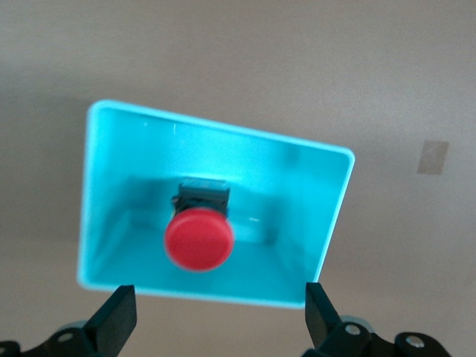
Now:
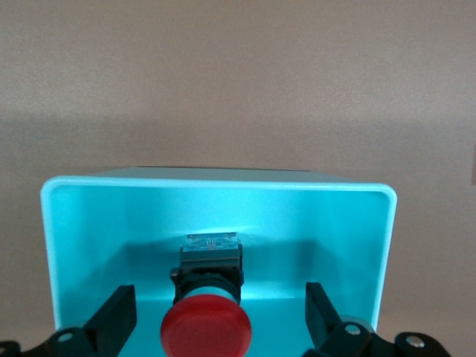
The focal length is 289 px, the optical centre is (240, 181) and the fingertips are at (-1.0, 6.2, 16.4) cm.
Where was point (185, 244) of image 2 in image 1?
[184, 182]
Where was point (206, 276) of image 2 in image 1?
[201, 203]
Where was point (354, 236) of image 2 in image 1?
[318, 191]
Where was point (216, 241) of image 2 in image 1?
[208, 183]
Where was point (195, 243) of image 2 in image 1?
[191, 182]
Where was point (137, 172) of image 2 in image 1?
[160, 108]
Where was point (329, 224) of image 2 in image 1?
[300, 183]
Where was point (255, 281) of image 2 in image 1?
[236, 224]
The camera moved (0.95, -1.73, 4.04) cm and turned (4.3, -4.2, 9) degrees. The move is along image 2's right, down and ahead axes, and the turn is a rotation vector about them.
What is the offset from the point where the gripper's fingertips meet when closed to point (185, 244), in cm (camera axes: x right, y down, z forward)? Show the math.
In image 1: (184, 182)
Lens distortion: small
With the camera's turn undone = (184, 182) rotated by (-4.3, 4.2, -9) degrees = (208, 211)
Shift in y = 211 - 244 = -33 px
Pixels from centre = 211 - 181 = 30 px
Depth = (focal length × move down - pixels from centre × move ahead) / shift = (289 × (-1.73) - 30 × 4.04) / (-33) = (-499.97 - 121.2) / (-33) = -621.17 / (-33) = 18.8 cm
Right of the camera = (x - centre x) × depth / focal length = (185 - 240) × 18.8 / 289 = -3.6 cm
Down from the camera = (y - centre y) × depth / focal length = (244 - 181) × 18.8 / 289 = 4.1 cm
Offset = (right, down, depth) - fingertips = (-3.6, 4.1, 18.8) - (-1.0, 6.2, 16.4) = (-2.6, -2.1, 2.4) cm
Would closing now pinch that exact spot? no
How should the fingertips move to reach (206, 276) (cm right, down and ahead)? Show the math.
In image 1: (201, 203)
Lens distortion: small
With the camera's turn undone = (201, 203) rotated by (-4.3, 4.2, -9) degrees = (228, 229)
Shift in y = 229 - 276 = -47 px
Pixels from centre = 229 - 181 = 48 px
Depth = (focal length × move down - pixels from centre × move ahead) / shift = (289 × (-1.73) - 48 × 4.04) / (-47) = (-499.97 - 193.92) / (-47) = -693.89 / (-47) = 14.8 cm
Right of the camera = (x - centre x) × depth / focal length = (206 - 240) × 14.8 / 289 = -1.7 cm
Down from the camera = (y - centre y) × depth / focal length = (276 - 181) × 14.8 / 289 = 4.9 cm
Offset = (right, down, depth) - fingertips = (-1.7, 4.9, 14.8) - (-1.0, 6.2, 16.4) = (-0.7, -1.3, -1.6) cm
Would closing now pinch that exact spot? maybe
